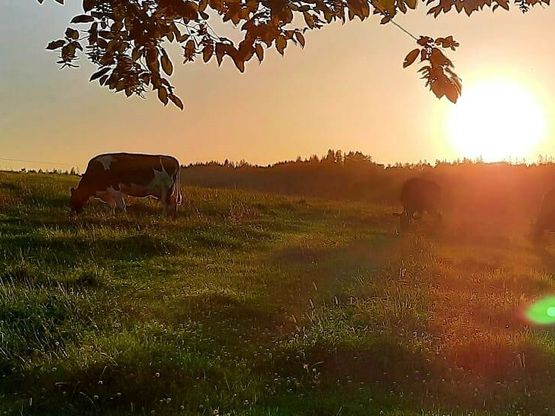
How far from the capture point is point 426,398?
24.2 feet

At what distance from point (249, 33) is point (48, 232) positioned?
12624 millimetres

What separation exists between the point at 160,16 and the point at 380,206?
86.7 ft

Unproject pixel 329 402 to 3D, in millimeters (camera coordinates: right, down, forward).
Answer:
(557, 2098, 6881)

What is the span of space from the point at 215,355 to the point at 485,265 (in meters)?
10.3

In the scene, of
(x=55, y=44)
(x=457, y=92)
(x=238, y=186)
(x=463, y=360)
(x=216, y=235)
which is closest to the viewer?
(x=457, y=92)

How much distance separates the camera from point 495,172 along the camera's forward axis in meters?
35.3

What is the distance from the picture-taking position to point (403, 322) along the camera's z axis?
32.2ft

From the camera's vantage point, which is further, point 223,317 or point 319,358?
point 223,317

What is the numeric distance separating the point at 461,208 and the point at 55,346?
2784 centimetres

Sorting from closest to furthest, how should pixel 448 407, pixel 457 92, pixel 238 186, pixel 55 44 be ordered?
1. pixel 457 92
2. pixel 55 44
3. pixel 448 407
4. pixel 238 186

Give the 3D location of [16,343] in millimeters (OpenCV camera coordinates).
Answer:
(-3362, 1742, 7889)

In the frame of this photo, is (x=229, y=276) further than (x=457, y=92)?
Yes

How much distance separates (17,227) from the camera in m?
17.3

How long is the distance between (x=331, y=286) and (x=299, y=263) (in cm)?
269

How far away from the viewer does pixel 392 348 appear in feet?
28.4

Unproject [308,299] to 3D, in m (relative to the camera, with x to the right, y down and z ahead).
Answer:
(0.54, 1.62, 11.33)

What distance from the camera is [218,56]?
566 centimetres

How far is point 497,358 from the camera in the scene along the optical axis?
8.74 m

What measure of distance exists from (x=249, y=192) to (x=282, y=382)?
2346cm

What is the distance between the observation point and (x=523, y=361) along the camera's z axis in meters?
8.69

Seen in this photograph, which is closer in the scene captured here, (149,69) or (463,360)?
(149,69)

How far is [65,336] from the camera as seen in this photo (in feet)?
27.5
